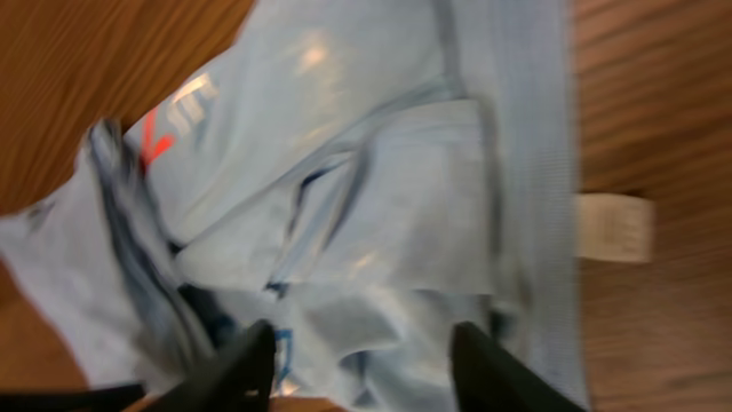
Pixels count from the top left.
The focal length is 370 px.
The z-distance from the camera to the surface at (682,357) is 144 millimetres.
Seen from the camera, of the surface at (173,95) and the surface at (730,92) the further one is the surface at (173,95).
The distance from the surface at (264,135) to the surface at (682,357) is 215 millimetres.
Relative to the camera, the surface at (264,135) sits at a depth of 207 millimetres.
